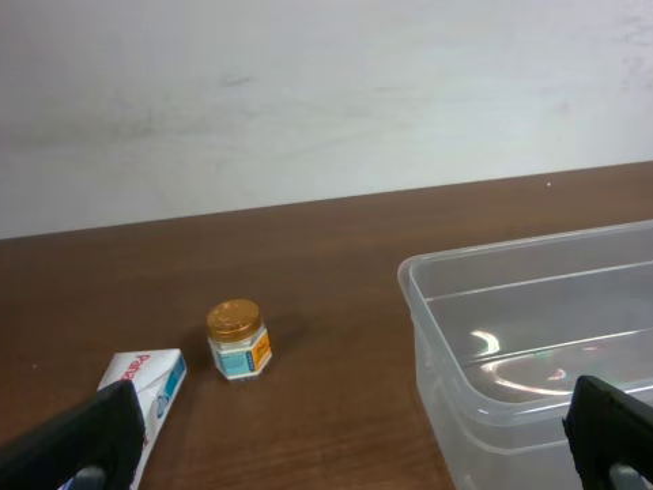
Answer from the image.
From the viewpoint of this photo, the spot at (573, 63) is 58.0 cm away.
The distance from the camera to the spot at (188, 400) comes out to 32.9 cm.
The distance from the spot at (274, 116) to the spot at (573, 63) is 41.5 cm.
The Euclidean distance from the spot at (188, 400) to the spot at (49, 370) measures 13.3 cm.
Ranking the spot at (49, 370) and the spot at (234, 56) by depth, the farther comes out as the spot at (234, 56).
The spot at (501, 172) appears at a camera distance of 64.2 cm.
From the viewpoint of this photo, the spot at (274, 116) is 57.6 cm away.
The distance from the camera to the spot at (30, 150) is 56.8 cm.
